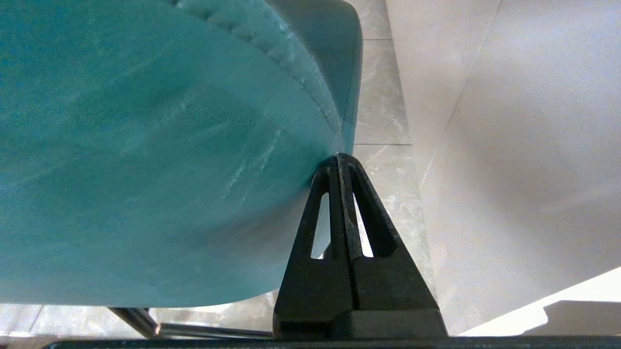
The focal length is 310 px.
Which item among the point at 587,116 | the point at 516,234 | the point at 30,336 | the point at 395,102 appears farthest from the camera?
the point at 395,102

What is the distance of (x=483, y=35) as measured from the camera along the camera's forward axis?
0.429 meters

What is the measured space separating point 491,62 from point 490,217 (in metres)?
0.208

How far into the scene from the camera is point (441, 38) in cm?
61.3

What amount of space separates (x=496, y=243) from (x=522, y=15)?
275 mm

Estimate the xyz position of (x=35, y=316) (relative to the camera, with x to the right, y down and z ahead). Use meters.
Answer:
(-0.686, 0.345, 0.761)

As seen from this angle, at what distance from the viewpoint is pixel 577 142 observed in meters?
0.261

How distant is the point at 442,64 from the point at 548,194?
15.28 inches

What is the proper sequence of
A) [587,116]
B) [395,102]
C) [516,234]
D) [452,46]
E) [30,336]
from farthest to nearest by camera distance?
[395,102], [30,336], [452,46], [516,234], [587,116]

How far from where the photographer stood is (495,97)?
0.399 metres

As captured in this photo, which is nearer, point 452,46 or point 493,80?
point 493,80

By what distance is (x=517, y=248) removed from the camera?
0.358 m

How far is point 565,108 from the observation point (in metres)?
0.274

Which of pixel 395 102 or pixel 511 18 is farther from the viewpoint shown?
pixel 395 102

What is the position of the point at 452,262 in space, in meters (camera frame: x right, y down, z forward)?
(0.252, 0.156, 0.564)

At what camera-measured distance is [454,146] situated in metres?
0.553

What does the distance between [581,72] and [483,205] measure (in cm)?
22.7

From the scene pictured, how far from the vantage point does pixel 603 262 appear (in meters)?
0.238

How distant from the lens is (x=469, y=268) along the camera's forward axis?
1.632ft

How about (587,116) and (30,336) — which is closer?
(587,116)

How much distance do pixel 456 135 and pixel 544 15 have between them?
25.4 cm

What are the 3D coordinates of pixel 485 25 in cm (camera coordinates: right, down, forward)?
(23.5, -20.6, 42.3)

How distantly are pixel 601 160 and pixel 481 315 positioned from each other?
0.306m
